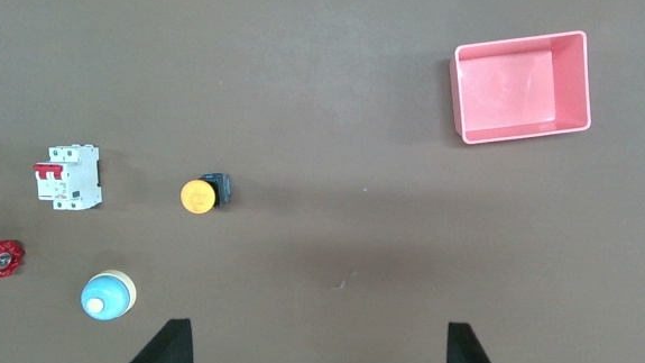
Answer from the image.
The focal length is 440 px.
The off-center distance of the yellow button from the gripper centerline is 6.4 in to the left.
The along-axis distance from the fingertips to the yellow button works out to 13.0 in.
